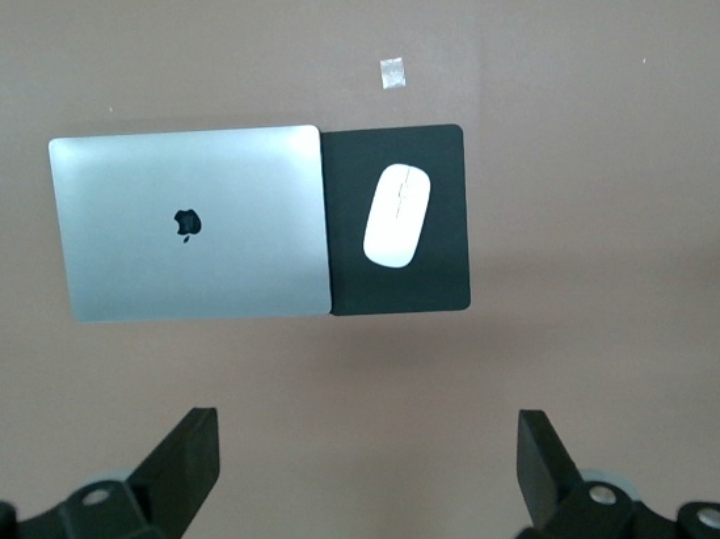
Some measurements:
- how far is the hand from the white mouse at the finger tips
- 0.404 meters
